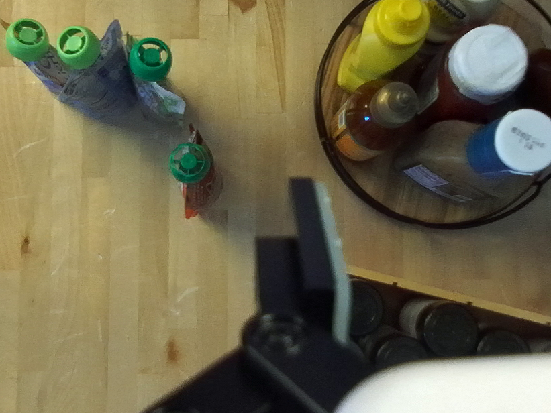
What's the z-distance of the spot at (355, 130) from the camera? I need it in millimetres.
It's 568 mm away.
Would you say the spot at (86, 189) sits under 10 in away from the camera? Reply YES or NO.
NO.
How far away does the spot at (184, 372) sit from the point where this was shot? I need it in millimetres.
About 667 mm from the camera.
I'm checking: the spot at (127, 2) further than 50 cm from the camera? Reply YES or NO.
YES.
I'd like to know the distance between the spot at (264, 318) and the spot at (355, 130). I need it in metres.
My estimate is 0.459 m.
